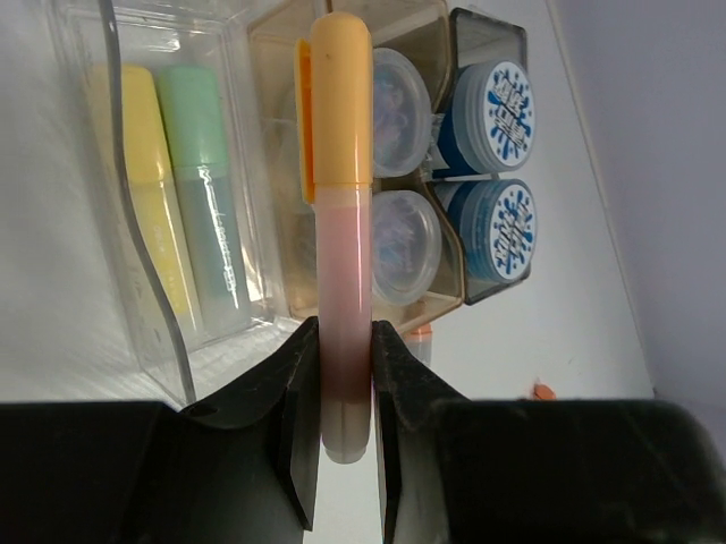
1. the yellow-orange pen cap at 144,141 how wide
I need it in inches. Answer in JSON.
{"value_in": 0.5}
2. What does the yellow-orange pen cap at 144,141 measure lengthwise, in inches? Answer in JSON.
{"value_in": 1.7}
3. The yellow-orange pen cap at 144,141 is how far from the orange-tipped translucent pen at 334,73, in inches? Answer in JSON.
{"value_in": 3.9}
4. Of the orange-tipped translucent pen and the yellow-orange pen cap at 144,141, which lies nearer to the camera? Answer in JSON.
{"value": "orange-tipped translucent pen"}
